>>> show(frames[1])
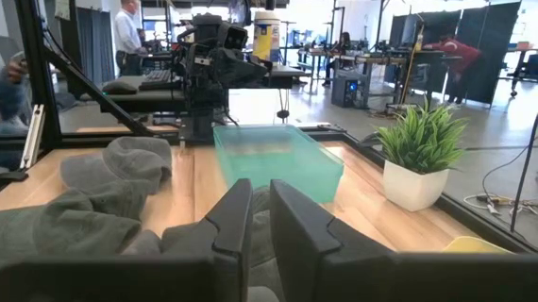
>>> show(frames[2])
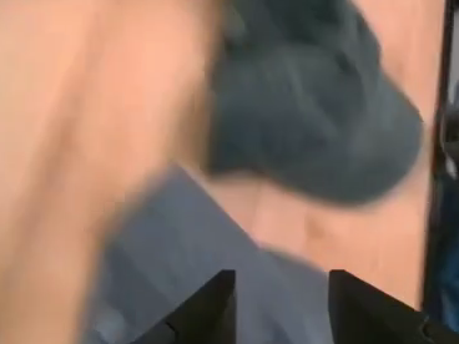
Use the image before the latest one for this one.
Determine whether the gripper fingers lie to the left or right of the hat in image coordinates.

Right.

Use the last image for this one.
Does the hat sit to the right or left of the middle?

Right.

